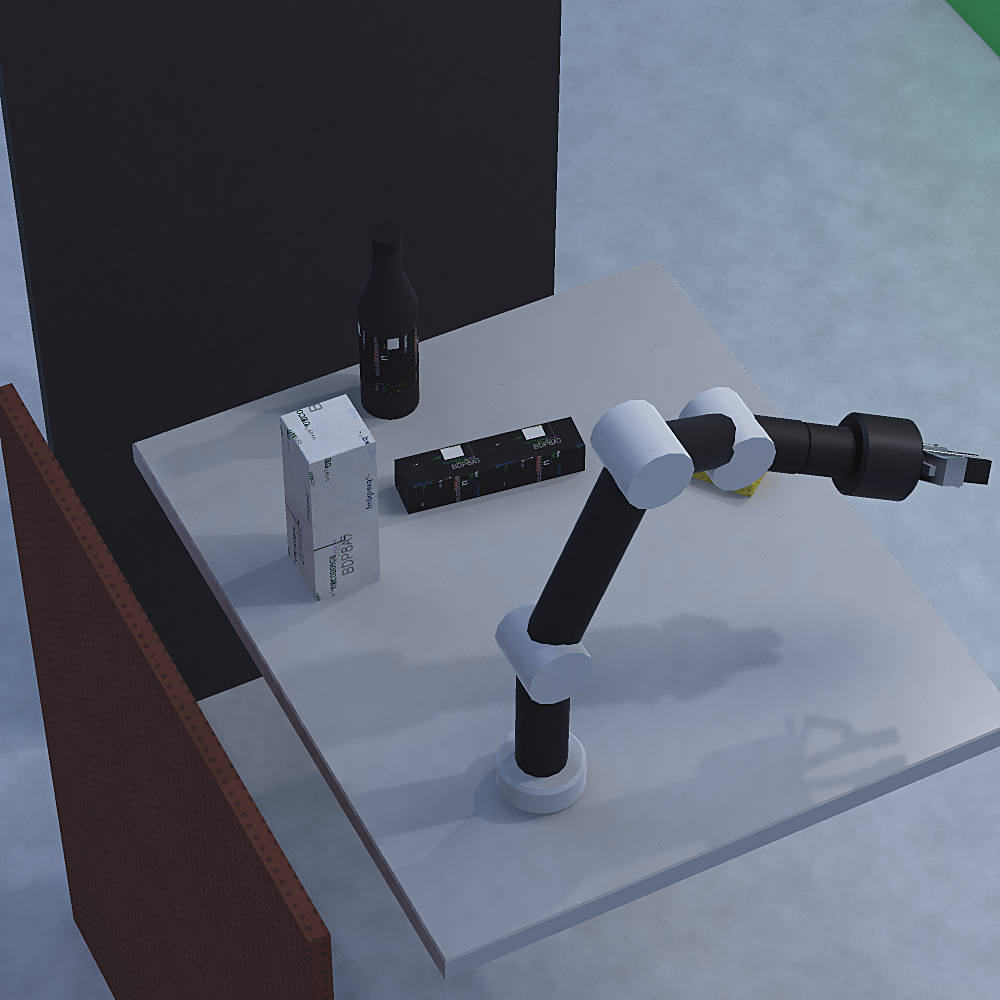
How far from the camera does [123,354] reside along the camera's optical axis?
359.0 centimetres

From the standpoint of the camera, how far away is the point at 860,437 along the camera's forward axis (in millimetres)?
2938

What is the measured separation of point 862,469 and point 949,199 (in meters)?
1.84

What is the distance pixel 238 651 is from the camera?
4036 millimetres

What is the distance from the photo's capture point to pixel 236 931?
3.01 m

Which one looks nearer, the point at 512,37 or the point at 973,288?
the point at 512,37

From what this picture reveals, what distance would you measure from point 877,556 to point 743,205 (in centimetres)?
154.1

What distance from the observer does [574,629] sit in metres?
2.85

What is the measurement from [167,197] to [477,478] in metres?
0.49

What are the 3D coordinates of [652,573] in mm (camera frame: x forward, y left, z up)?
(3206, -149, -72)

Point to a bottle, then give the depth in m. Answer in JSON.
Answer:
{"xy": [388, 331], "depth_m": 3.253}

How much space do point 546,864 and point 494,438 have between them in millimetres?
500

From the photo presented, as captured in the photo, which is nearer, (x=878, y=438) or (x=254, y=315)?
(x=878, y=438)

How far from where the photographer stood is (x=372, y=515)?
3126mm

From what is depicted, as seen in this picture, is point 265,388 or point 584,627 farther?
point 265,388

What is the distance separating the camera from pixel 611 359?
3406 millimetres

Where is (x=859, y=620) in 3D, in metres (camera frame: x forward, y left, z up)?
(3.167, -0.347, -0.116)

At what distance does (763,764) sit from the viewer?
3.05 meters
